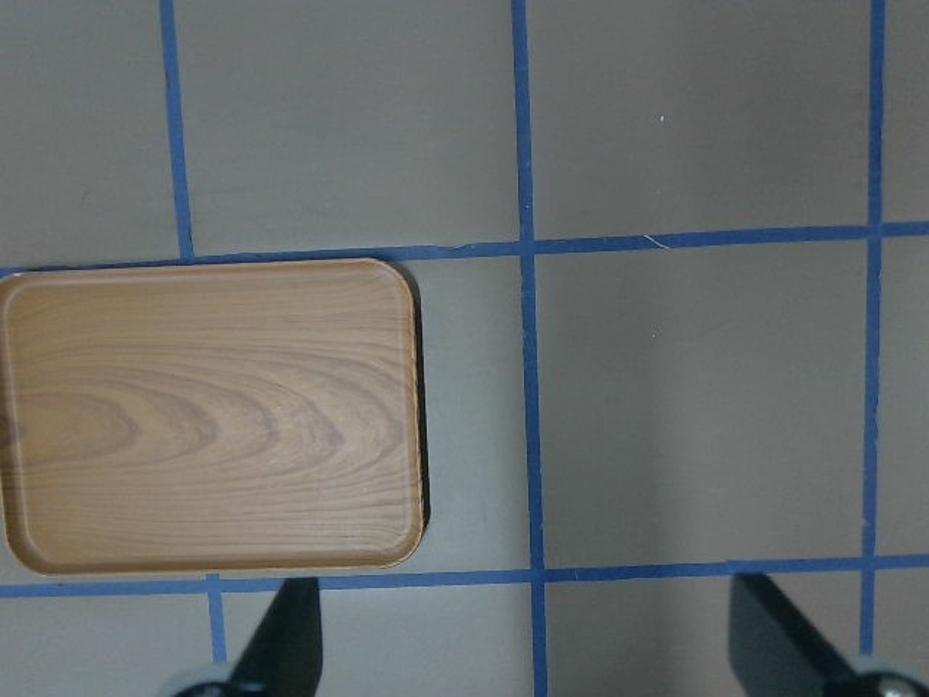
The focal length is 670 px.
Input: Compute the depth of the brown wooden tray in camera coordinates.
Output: 493 millimetres
